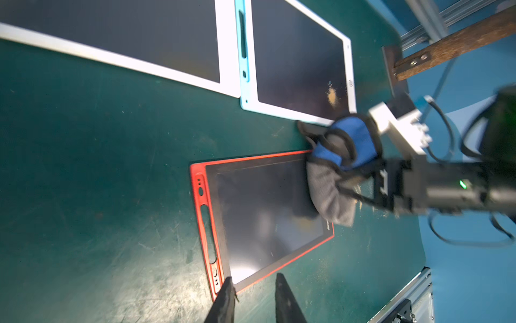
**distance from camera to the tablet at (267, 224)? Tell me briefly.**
The tablet at (267, 224) sits 0.233 metres from the camera.

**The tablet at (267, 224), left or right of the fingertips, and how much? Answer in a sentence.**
Measured left/right from the fingertips, the tablet at (267, 224) sits 0.017 metres right.

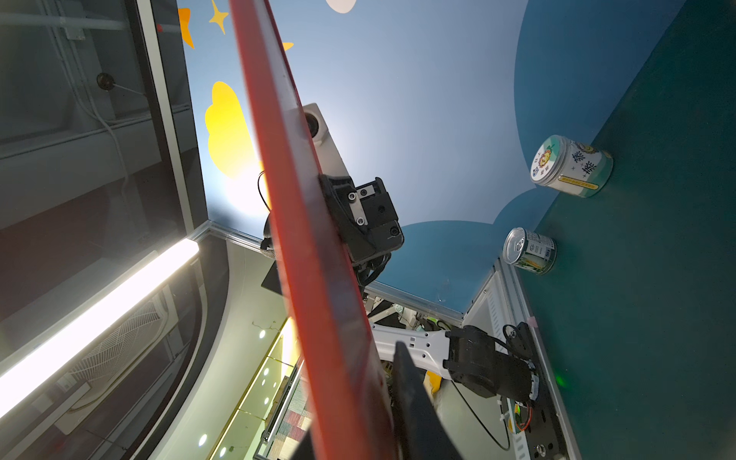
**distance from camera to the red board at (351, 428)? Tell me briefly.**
The red board sits 0.050 metres from the camera.

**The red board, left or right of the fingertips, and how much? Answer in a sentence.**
Measured left/right from the fingertips, the red board sits 0.003 metres left.

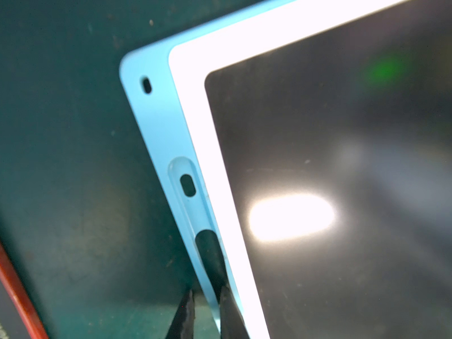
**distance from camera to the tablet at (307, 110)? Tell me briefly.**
The tablet at (307, 110) sits 0.067 metres from the camera.

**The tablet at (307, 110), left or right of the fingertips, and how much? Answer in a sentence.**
Measured left/right from the fingertips, the tablet at (307, 110) sits 0.035 metres right.

